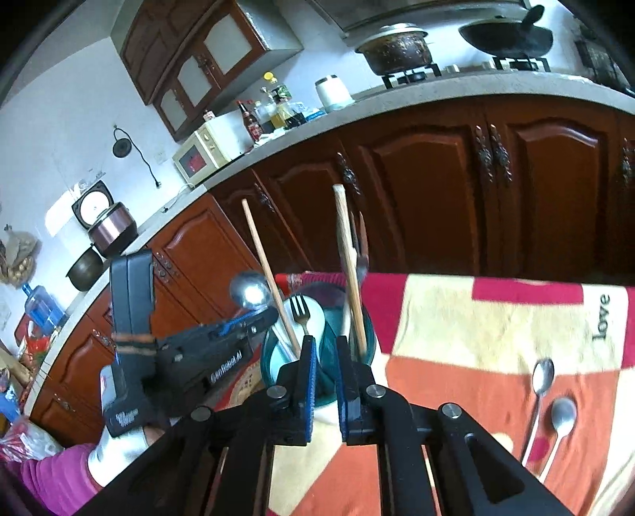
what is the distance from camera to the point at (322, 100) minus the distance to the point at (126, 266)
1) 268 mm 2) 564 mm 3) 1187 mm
2

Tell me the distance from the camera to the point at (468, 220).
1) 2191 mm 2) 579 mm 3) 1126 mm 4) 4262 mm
2

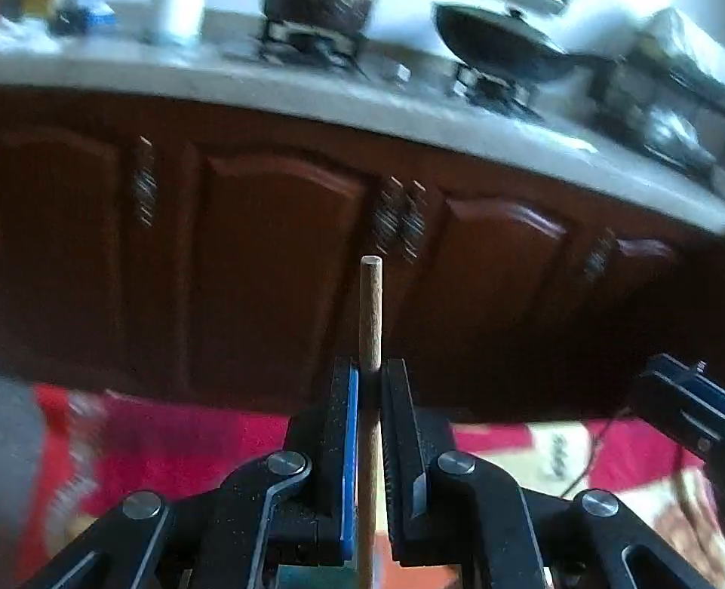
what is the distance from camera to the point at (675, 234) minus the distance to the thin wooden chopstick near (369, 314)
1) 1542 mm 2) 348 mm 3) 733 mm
3

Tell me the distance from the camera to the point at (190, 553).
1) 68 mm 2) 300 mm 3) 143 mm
1

